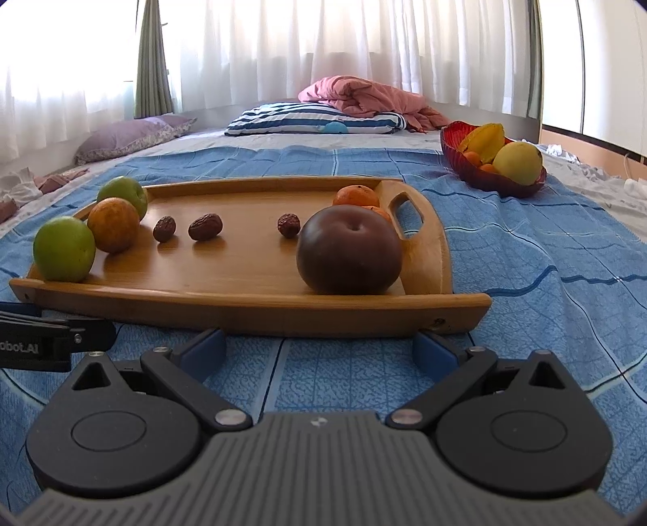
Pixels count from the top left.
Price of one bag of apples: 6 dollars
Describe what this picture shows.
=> A black gripper faces a wooden tray of assorted fruit on a blue patterned bedspread, with a red bowl of fruit, pillows and curtained windows behind.
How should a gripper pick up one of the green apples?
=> Gently, around its sides
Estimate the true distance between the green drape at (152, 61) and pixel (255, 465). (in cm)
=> 190.4 centimetres.
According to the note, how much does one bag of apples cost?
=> 6 dollars
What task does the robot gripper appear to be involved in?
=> Handling fruit on a tray
